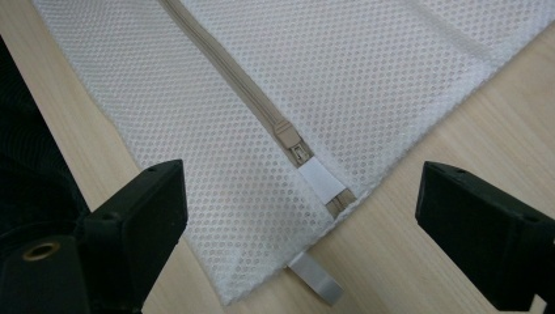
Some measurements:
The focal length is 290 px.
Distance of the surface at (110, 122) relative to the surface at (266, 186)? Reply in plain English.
The distance separating the surface at (266, 186) and the surface at (110, 122) is roughly 11.1 centimeters.

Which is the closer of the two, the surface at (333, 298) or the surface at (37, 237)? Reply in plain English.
For the surface at (333, 298) versus the surface at (37, 237), closer to the camera is the surface at (333, 298).

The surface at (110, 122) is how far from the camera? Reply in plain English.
From the viewpoint of this photo, the surface at (110, 122) is 18.3 centimeters away.

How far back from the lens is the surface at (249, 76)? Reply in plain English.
From where the picture was taken, the surface at (249, 76) is about 17.7 centimeters away.

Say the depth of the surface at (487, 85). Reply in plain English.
Looking through the camera, the surface at (487, 85) is about 16.1 centimeters away.

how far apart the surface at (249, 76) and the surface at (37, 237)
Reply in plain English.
The real-world distance between the surface at (249, 76) and the surface at (37, 237) is approximately 18.1 centimeters.

